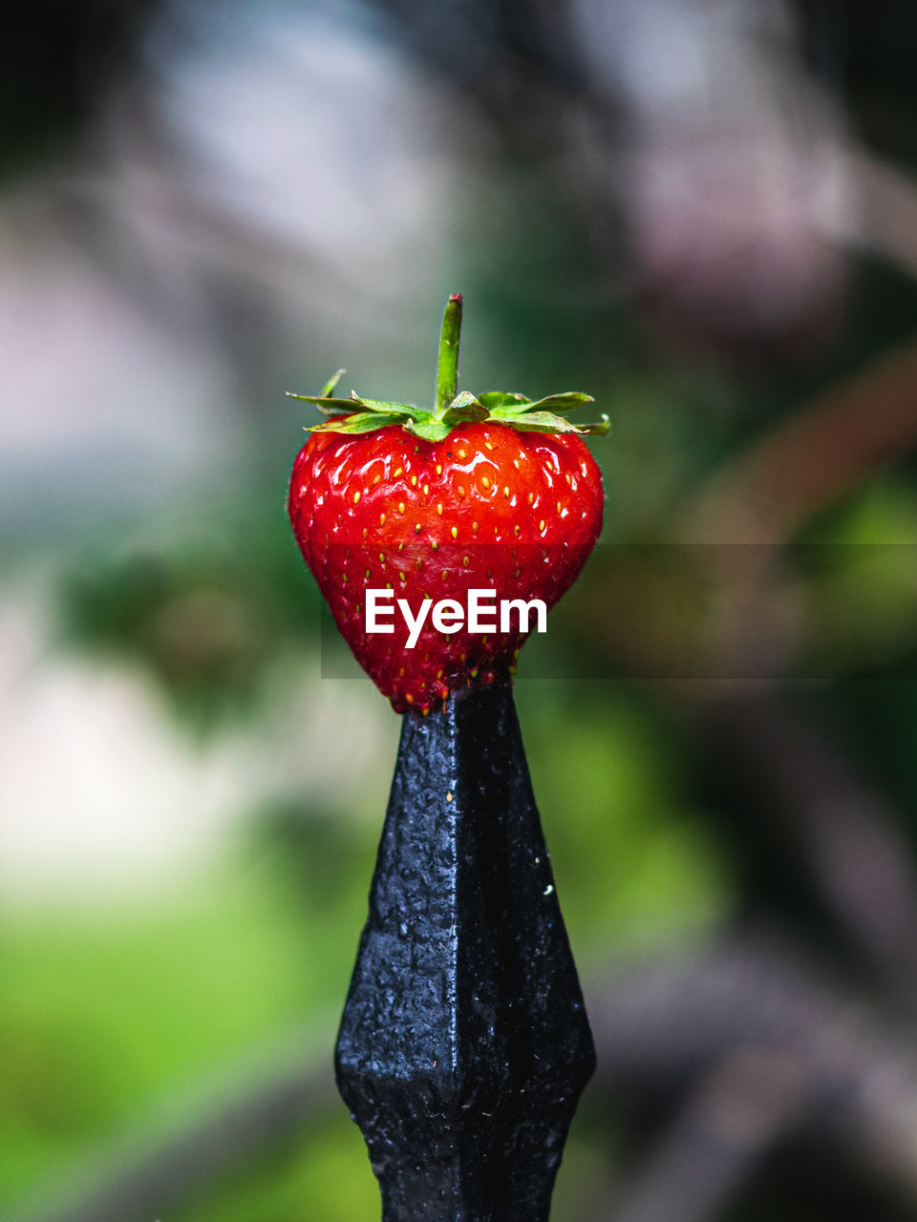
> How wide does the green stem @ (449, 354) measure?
Approx. 0.2 centimetres.
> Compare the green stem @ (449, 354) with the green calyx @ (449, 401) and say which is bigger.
The green calyx.
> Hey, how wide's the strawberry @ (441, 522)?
Approx. 3.3 centimetres.
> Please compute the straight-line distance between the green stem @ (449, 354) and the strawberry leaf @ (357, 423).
Approx. 1.3 centimetres.
